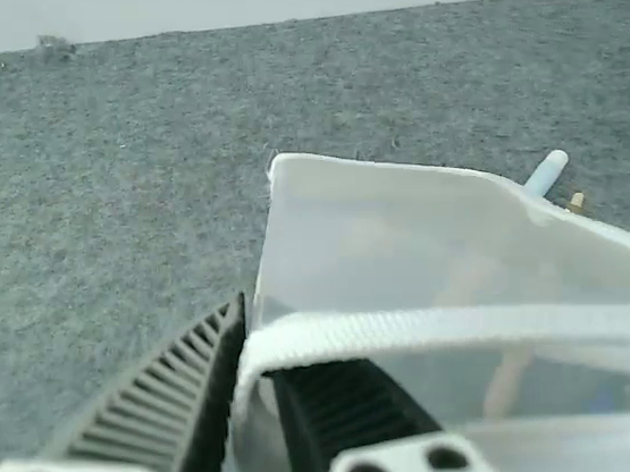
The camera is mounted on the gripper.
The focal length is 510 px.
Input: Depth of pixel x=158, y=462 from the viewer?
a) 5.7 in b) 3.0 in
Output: b) 3.0 in
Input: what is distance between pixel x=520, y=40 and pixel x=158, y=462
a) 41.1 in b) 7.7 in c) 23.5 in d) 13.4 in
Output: d) 13.4 in
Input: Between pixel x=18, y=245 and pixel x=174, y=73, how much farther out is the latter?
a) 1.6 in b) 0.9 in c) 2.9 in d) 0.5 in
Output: c) 2.9 in
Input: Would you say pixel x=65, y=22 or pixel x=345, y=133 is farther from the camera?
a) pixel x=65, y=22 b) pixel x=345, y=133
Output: a) pixel x=65, y=22
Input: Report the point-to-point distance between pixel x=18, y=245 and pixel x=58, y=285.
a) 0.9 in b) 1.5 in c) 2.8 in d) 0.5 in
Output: b) 1.5 in
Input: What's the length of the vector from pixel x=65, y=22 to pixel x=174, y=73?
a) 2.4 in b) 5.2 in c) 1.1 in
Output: b) 5.2 in
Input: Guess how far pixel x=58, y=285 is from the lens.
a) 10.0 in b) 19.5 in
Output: a) 10.0 in
